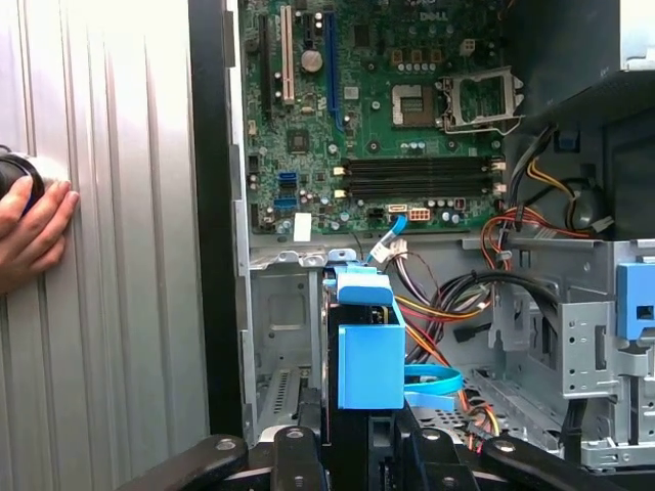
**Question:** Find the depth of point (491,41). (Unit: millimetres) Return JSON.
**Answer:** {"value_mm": 376}

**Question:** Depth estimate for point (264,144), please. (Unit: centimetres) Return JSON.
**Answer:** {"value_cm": 37.9}

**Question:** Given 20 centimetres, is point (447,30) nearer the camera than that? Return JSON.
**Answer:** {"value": false}

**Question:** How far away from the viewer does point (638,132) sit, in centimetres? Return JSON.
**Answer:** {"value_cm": 35.4}

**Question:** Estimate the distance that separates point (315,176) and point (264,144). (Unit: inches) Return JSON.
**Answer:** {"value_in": 2.2}

